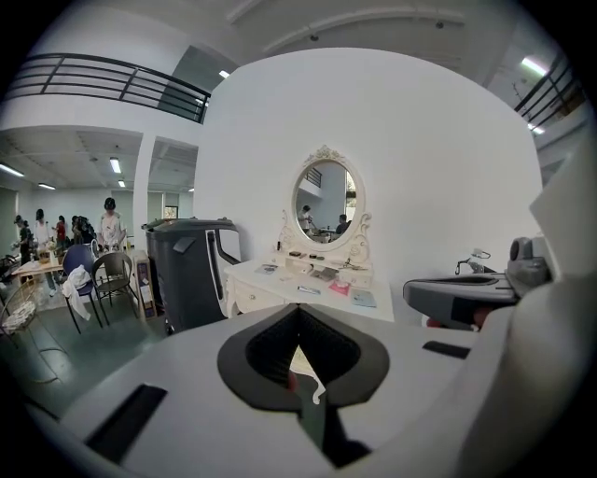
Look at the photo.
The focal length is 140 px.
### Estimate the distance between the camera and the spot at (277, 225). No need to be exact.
About 44 inches

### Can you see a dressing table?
Yes

